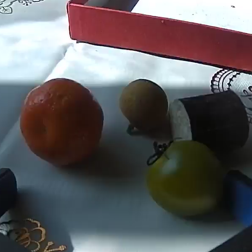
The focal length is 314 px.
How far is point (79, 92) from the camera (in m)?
0.15
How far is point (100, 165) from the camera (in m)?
0.17
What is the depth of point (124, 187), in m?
0.15
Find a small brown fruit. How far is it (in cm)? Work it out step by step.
Position in the image: (143, 104)
Edges: (130, 82), (160, 129)
Size in pixels = sqrt((160 - 130)^2 + (129 - 82)^2) = 56 px
Physical size: about 3.3 cm
Distance = focal length * physical size / size in pixels = 314 * 3.3 / 56 = 18.5 cm
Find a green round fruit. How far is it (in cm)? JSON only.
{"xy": [183, 180], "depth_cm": 12.6}
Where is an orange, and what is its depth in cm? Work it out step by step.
Position in the image: (61, 121)
Edges: (23, 102), (99, 140)
Size in pixels = sqrt((99 - 23)^2 + (140 - 102)^2) = 85 px
Physical size: about 4.3 cm
Distance = focal length * physical size / size in pixels = 314 * 4.3 / 85 = 15.9 cm
